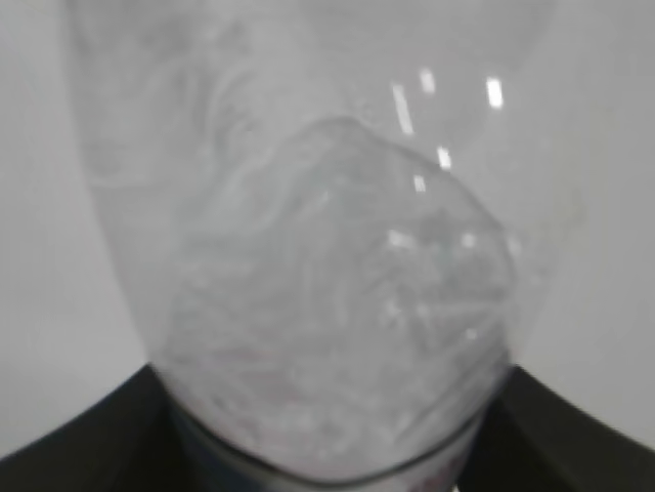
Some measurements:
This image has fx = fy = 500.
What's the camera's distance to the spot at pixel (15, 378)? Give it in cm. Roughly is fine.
30
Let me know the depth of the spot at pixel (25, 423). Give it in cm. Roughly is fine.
30
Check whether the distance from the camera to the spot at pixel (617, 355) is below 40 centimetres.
Yes
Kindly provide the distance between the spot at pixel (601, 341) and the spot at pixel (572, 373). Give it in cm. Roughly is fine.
2
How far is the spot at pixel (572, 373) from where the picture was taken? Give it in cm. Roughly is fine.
28
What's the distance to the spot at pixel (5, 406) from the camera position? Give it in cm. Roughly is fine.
30
